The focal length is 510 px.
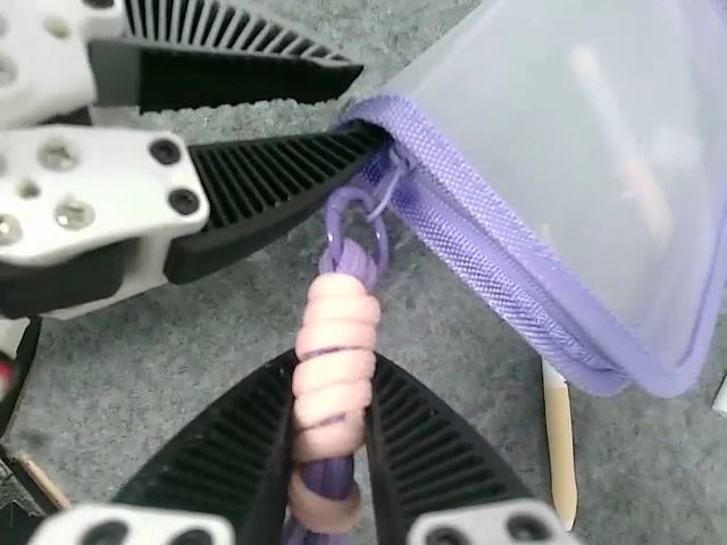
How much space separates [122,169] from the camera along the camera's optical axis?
92 mm

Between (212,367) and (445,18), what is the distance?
7.95 inches

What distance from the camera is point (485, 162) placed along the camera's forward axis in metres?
0.236

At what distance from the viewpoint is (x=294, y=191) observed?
12.3cm

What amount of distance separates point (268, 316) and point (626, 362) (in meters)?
0.148

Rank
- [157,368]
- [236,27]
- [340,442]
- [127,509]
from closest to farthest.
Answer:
[127,509] < [340,442] < [236,27] < [157,368]

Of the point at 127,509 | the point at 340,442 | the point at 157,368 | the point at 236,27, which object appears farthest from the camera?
the point at 157,368

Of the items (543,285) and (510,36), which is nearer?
(543,285)

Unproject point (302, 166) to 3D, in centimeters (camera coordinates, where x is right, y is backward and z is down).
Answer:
(-1.8, -12.7, -2.7)

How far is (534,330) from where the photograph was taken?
0.151 m

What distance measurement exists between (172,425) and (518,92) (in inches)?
8.75

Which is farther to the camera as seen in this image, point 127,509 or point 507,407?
point 507,407

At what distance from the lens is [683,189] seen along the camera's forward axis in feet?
0.835

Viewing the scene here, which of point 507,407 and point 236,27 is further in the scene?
point 507,407

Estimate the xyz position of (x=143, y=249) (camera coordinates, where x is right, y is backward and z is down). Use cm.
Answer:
(-4.4, -9.7, -0.5)

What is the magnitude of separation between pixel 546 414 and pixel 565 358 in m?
0.098

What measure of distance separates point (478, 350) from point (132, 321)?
0.522ft

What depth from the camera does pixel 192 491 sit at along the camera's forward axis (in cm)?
8.0

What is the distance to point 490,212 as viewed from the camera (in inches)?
5.29

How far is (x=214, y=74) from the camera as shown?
0.127 m

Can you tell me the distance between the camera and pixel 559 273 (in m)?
0.139

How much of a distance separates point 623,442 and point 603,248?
93 millimetres

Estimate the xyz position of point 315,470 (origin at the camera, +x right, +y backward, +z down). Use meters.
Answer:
(-0.012, -0.105, 0.040)
